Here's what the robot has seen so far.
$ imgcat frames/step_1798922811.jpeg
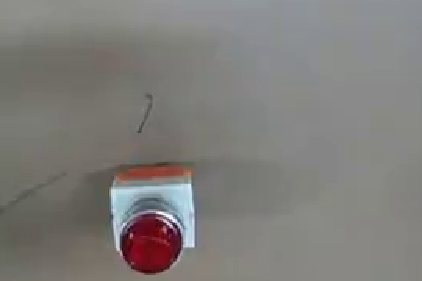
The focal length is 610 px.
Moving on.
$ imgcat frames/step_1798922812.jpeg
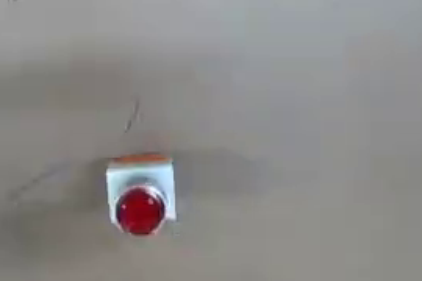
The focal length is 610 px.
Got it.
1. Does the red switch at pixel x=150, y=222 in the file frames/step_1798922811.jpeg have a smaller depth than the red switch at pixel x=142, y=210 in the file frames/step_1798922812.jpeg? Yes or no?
Yes.
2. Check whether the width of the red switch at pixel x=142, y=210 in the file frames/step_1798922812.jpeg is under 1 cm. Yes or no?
No.
